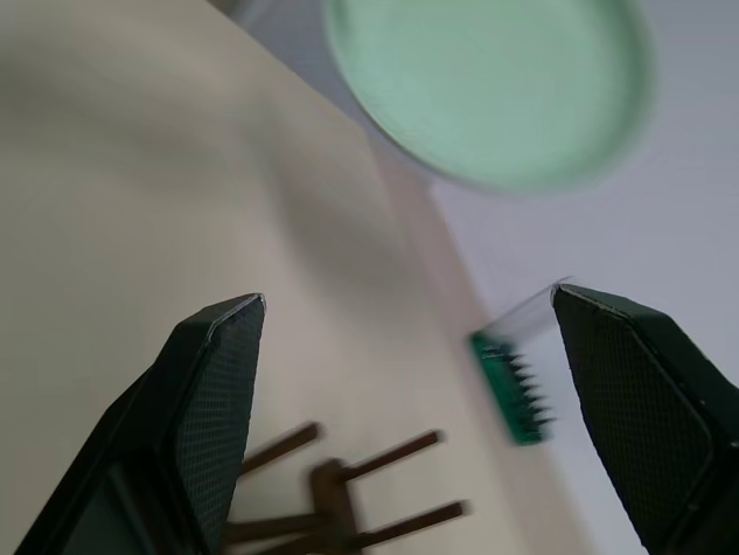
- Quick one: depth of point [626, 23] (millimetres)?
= 266
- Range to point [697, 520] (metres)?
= 0.062
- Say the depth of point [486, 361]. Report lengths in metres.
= 0.603
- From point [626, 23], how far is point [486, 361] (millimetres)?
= 424
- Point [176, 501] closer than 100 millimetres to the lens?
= yes
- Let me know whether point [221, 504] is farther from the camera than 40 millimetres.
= yes
